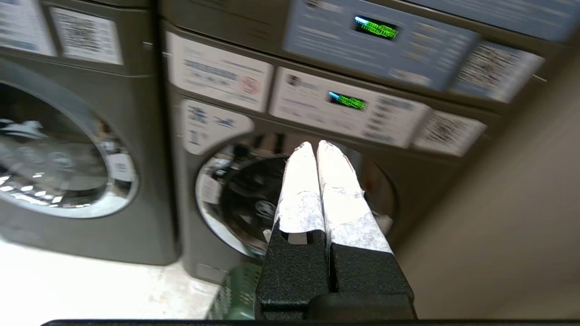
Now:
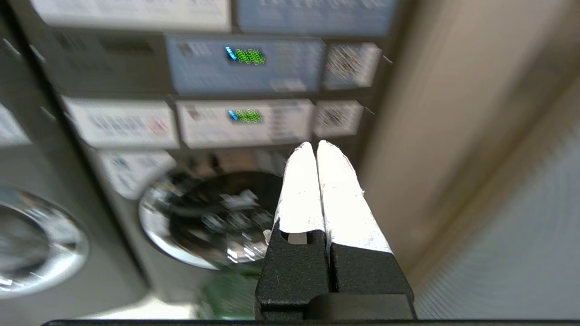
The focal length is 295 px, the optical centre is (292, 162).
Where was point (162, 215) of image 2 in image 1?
[217, 183]
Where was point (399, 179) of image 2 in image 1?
[491, 226]
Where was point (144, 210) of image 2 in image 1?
[202, 172]
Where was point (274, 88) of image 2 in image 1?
[394, 72]
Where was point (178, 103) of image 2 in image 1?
[281, 62]
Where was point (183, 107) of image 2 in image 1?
[285, 68]
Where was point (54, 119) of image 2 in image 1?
[150, 48]
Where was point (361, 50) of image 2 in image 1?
[517, 53]
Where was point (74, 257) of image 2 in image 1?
[121, 197]
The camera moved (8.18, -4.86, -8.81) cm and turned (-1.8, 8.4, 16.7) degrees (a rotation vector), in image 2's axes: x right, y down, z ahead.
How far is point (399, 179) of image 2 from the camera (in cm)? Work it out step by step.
Match in image 1: (491, 226)
Lens distortion: small
Corrected for the turn = (491, 226) rotated by (1.8, -8.4, -16.7) degrees = (441, 163)
Shift in x = 441 - 399 = 42 px
Pixels from centre = 441 - 292 = 149 px
Depth = (focal length · move right - pixels from centre · move ahead) / shift = (295 · 8.18 - 149 · (-8.81)) / 42 = (2413.1 - (-1312.69)) / 42 = 3725.79 / 42 = 88.7 cm
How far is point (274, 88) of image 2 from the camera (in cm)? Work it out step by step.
Match in image 1: (394, 72)
Lens distortion: small
Corrected for the turn = (394, 72) rotated by (1.8, -8.4, -16.7) degrees = (319, 46)
Shift in x = 319 - 274 = 45 px
Pixels from centre = 319 - 292 = 27 px
Depth = (focal length · move right - pixels from centre · move ahead) / shift = (295 · 8.18 - 27 · (-8.81)) / 45 = (2413.1 - (-237.87)) / 45 = 2650.97 / 45 = 58.9 cm
